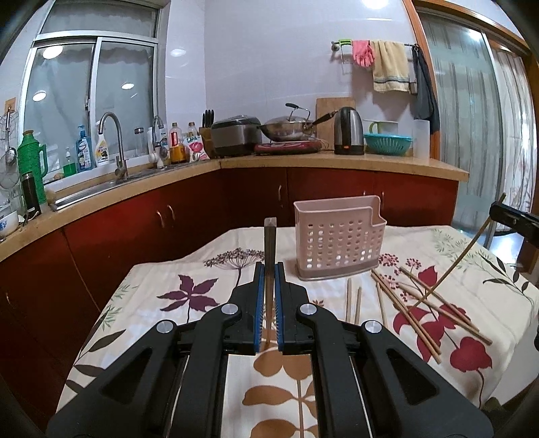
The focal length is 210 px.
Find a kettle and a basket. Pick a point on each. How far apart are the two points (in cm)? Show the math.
Kettle: at (349, 128), depth ≈ 81.7 cm
Basket: at (339, 233), depth ≈ 36.1 cm
Offset in the image plane ≈ 47.9 cm
Depth offset = 81.7 - 36.1 = 45.6 cm
Straight-line distance = sqrt(offset in the image plane^2 + depth offset^2) = sqrt(47.9^2 + 45.6^2) = 66.1 cm
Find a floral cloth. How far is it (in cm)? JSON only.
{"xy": [270, 391], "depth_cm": 18.7}
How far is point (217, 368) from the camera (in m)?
0.05
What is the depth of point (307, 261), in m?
0.38
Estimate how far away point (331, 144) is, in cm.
118.6
